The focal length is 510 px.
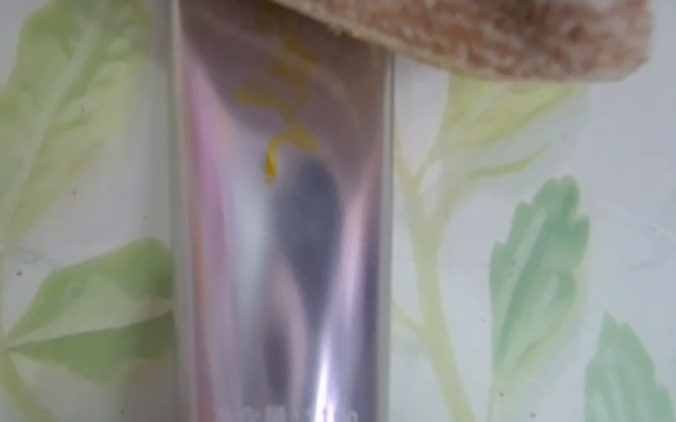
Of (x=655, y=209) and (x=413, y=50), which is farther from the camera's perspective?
(x=655, y=209)

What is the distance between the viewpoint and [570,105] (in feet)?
0.414

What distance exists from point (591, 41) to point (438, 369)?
67mm

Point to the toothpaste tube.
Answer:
(282,270)

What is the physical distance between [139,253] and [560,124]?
9.8cm

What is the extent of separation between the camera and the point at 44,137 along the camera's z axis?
0.097 m

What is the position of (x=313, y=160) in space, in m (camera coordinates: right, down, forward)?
(-0.005, -0.008, 0.086)

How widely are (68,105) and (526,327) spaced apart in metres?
0.106

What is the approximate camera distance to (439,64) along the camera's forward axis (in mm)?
76

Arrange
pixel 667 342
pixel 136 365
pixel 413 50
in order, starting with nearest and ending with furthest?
pixel 413 50 < pixel 136 365 < pixel 667 342

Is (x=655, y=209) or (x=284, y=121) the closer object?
(x=284, y=121)

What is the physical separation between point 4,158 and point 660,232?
5.70 inches

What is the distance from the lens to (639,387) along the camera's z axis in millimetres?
122

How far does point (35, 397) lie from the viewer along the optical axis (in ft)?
0.304

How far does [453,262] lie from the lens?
0.375ft

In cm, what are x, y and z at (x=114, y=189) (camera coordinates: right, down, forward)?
(-4.5, -0.4, 9.9)

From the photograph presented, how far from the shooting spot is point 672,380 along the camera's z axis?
12.4 centimetres

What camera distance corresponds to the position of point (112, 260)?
0.098m
